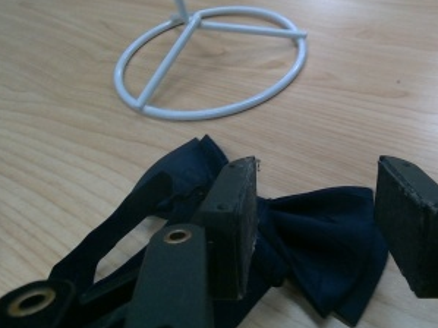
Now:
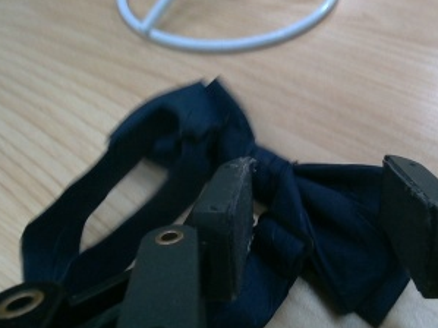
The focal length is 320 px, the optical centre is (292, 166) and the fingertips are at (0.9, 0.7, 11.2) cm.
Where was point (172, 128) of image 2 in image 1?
[166, 191]
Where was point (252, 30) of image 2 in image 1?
[232, 96]
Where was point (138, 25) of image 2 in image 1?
[133, 102]
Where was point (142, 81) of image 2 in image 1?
[139, 151]
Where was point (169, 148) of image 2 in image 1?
[164, 206]
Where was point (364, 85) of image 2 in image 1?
[330, 137]
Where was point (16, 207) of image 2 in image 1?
[33, 274]
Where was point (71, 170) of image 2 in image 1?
[78, 236]
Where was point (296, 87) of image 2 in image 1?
[272, 144]
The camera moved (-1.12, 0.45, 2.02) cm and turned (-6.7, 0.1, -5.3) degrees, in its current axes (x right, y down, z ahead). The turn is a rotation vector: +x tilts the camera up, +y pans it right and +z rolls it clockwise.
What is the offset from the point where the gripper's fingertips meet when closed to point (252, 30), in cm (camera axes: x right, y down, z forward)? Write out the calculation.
In image 1: (232, 96)
Lens distortion: small, but the shift is too small to rely on once the turn is undone
Depth ≈ 17.2 cm
Right of the camera = (x - centre x) * depth / focal length = (252 - 292) * 17.2 / 320 = -2.1 cm
Down from the camera = (y - centre y) * depth / focal length = (30 - 166) * 17.2 / 320 = -7.3 cm
From the fingertips = (right, down, depth) - fingertips = (-2.1, -7.3, 17.2) - (0.9, 0.7, 11.2) = (-3.0, -8.0, 6.0) cm
Between the fingers? no
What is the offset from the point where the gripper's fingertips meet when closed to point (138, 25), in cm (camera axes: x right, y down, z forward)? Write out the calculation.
In image 1: (133, 102)
Lens distortion: small
Without the rotation = (133, 102) rotated by (6.7, -0.1, 5.3) degrees = (135, 47)
Parallax in y = 47 - 25 = 22 px
Pixels from centre = 47 - 166 = -119 px
Depth = (focal length * move down - pixels from centre * move ahead) / parallax = (320 * 0.45 - (-119) * 2.02) / 22 = (144 - (-240.38)) / 22 = 384.38 / 22 = 17.5 cm
Right of the camera = (x - centre x) * depth / focal length = (138 - 292) * 17.5 / 320 = -8.4 cm
Down from the camera = (y - centre y) * depth / focal length = (25 - 166) * 17.5 / 320 = -7.7 cm
From the fingertips = (right, down, depth) - fingertips = (-8.4, -7.7, 17.5) - (0.9, 0.7, 11.2) = (-9.3, -8.4, 6.3) cm
Between the fingers? no
